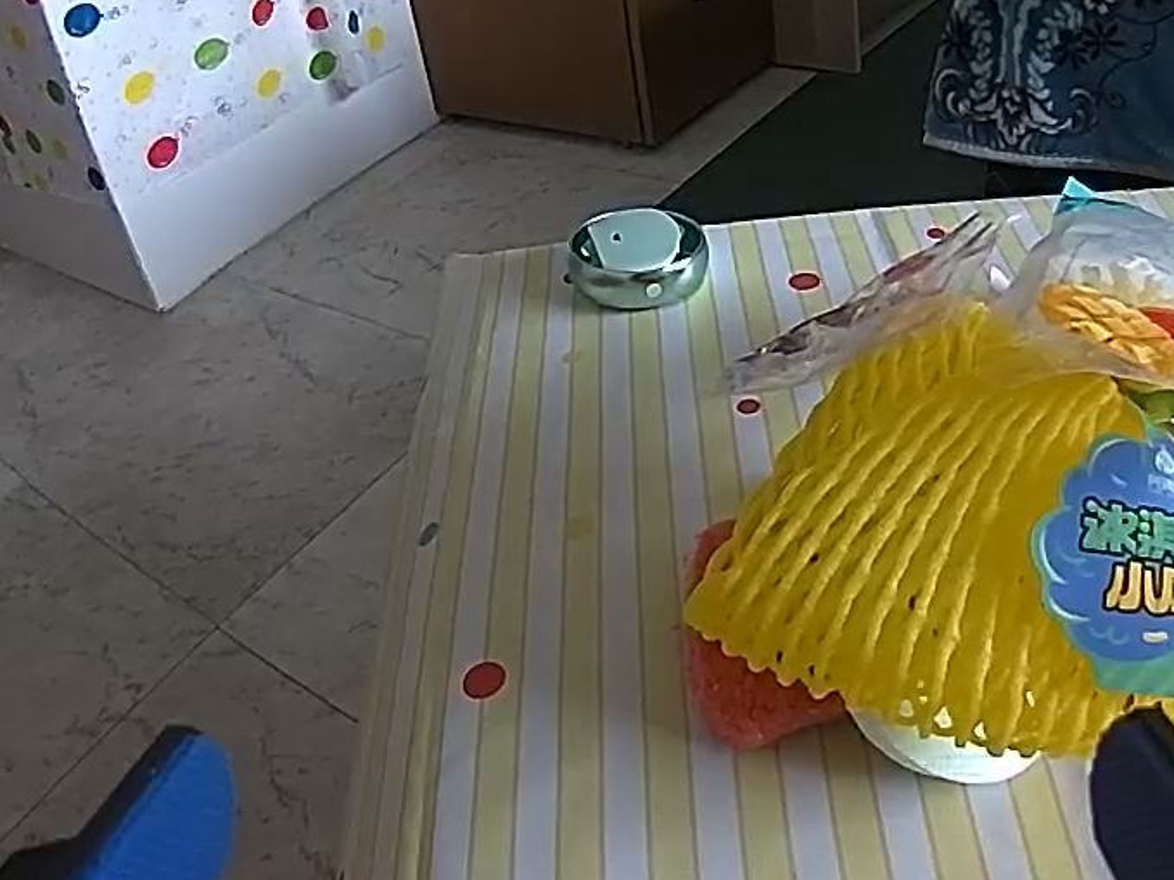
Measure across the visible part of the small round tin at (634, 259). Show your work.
True span ≈ 6.7 cm
Edge pixels: (567, 259), (708, 259)
Span in pixels = 708 - 567 = 141 px
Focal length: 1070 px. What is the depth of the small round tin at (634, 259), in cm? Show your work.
Distance from the camera = focal length * true span / span in pixels = 1070 * 6.7 / 141 = 50.8 cm
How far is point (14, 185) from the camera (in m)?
1.46
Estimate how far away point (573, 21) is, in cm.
147.4
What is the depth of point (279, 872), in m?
0.76
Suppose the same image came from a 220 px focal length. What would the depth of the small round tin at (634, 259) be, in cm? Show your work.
Distance from the camera = focal length * true span / span in pixels = 220 * 6.7 / 141 = 10.5 cm
